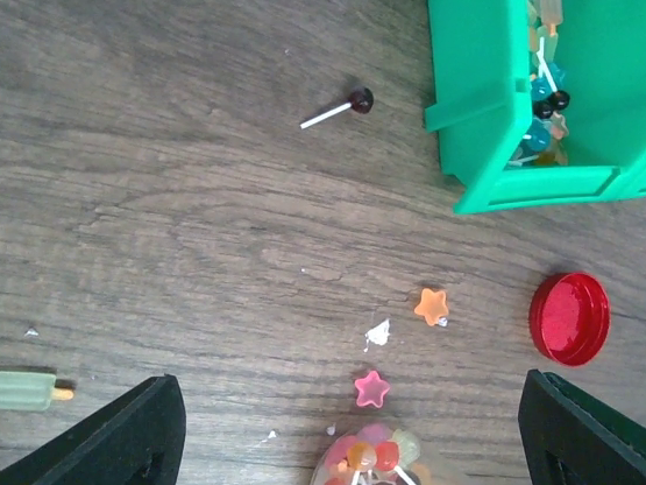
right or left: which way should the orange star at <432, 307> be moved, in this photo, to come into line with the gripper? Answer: Left
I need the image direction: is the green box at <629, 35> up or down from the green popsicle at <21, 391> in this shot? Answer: Up
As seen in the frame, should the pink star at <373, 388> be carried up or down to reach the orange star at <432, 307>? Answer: Up
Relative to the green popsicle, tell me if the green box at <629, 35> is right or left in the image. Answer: Right
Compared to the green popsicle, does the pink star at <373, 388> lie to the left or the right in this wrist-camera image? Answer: Right
